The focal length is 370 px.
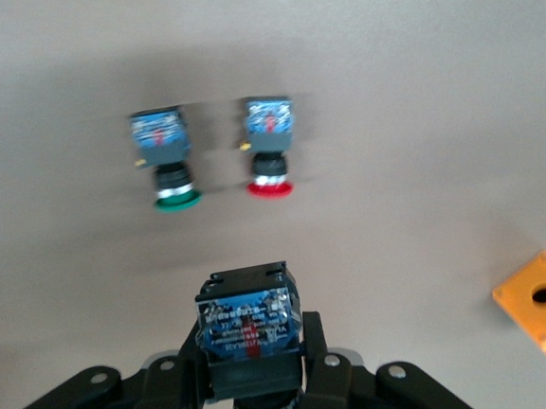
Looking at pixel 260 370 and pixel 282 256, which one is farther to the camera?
pixel 282 256

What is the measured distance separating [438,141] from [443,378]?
0.306m

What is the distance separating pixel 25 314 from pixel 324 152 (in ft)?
1.083

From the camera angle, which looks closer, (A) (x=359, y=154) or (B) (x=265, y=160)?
(B) (x=265, y=160)

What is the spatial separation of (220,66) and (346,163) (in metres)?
0.131

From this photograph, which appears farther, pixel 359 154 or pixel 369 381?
pixel 359 154

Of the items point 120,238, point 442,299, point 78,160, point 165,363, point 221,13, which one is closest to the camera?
point 165,363

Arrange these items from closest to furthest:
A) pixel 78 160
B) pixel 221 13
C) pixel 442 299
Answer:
pixel 221 13 < pixel 78 160 < pixel 442 299

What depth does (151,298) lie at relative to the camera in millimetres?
368

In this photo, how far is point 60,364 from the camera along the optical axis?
39.6cm

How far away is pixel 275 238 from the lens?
347 millimetres

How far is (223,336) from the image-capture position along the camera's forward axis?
130 millimetres

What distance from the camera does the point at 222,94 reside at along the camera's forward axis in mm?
288

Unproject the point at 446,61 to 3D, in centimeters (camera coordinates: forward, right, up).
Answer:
(28.7, 14.0, 11.6)

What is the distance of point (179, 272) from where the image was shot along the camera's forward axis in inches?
14.04

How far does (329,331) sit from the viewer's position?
40.2 cm

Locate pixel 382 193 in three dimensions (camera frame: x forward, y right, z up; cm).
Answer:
(33.4, 10.0, 1.0)

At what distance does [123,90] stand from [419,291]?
341 millimetres

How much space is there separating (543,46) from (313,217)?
235 mm

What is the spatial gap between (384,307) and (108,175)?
0.992 ft

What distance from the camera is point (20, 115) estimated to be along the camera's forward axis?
0.940 ft

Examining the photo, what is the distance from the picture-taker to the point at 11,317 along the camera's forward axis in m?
0.367

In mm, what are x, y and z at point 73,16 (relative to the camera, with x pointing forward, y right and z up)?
(259, -142, 134)
